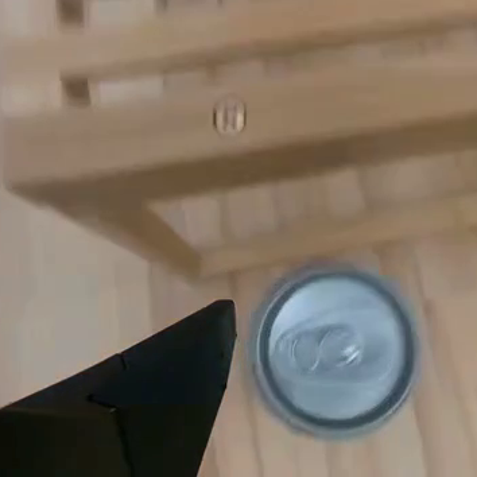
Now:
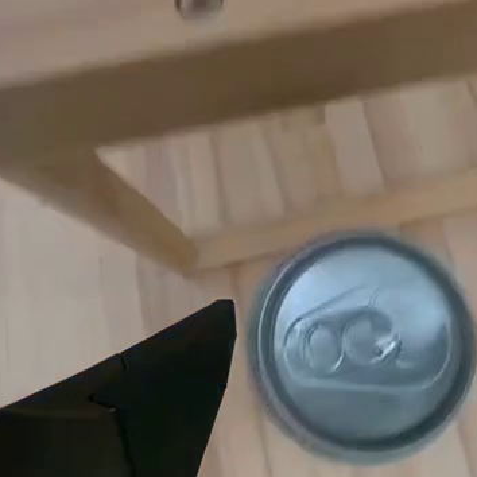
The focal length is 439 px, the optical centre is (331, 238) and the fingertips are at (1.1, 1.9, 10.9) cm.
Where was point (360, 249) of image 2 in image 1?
[335, 280]
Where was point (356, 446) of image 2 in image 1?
[329, 426]
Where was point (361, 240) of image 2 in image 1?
[338, 275]
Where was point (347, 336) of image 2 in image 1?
[323, 345]
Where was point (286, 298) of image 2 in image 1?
[279, 314]
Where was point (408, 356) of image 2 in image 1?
[368, 360]
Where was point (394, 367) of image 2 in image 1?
[356, 368]
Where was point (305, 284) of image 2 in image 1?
[294, 304]
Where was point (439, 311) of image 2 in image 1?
[392, 328]
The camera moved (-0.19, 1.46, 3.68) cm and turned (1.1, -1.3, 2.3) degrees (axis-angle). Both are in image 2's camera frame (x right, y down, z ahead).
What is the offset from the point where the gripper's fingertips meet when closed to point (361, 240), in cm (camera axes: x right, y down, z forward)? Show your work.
In image 1: (338, 275)
Lens distortion: small
Without the rotation = (338, 275) rotated by (-1.1, 1.3, -2.3) degrees = (350, 283)
Shift in y = 283 - 240 = 43 px
Pixels from centre = 283 - 238 = 45 px
Depth = (focal length * move down - pixels from centre * move ahead) / shift = (439 * 1.46 - 45 * 3.68) / 43 = (640.94 - 165.6) / 43 = 475.34 / 43 = 11.1 cm
Right of the camera = (x - centre x) * depth / focal length = (361 - 331) * 11.1 / 439 = 0.8 cm
Down from the camera = (y - centre y) * depth / focal length = (240 - 238) * 11.1 / 439 = 0.1 cm
From the fingertips = (right, down, depth) - fingertips = (0.8, 0.1, 11.1) - (1.1, 1.9, 10.9) = (-0.3, -1.8, 0.2) cm
Between the fingers? maybe
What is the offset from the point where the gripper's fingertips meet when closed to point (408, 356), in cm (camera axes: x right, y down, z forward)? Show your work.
In image 1: (368, 360)
Lens distortion: small
Without the rotation = (368, 360) rotated by (-1.1, 1.3, -2.3) degrees = (383, 368)
Shift in x = 383 - 408 = -25 px
Pixels from centre = 383 - 331 = 52 px
Depth = (focal length * move right - pixels from centre * move ahead) / shift = (439 * (-0.19) - 52 * 3.68) / (-25) = (-83.41 - 191.36) / (-25) = -274.77 / (-25) = 11.0 cm
Right of the camera = (x - centre x) * depth / focal length = (408 - 331) * 11.0 / 439 = 1.9 cm
Down from the camera = (y - centre y) * depth / focal length = (356 - 238) * 11.0 / 439 = 3.0 cm
From the fingertips = (right, down, depth) - fingertips = (1.9, 3.0, 11.0) - (1.1, 1.9, 10.9) = (0.8, 1.1, 0.1) cm
Between the fingers? maybe
